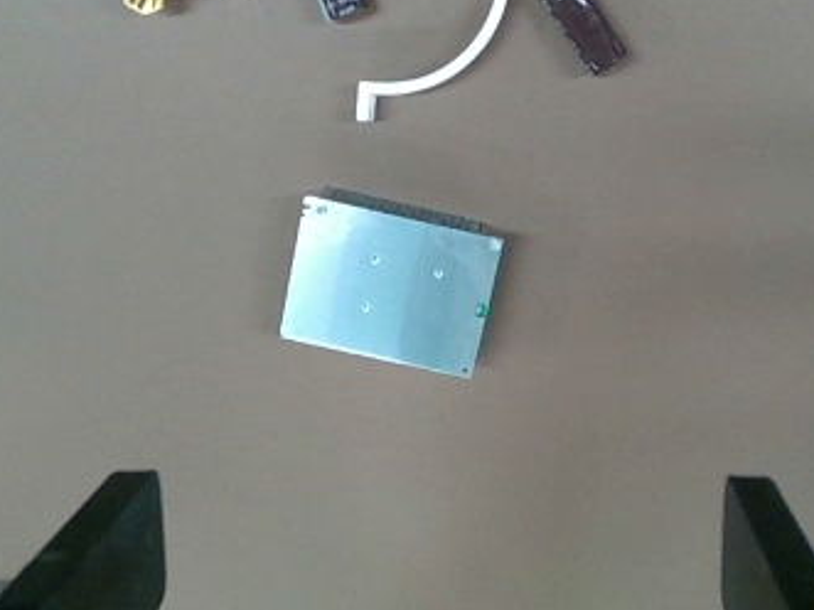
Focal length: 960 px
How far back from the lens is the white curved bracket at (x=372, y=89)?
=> 0.611 m
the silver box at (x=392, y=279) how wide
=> 0.131 m
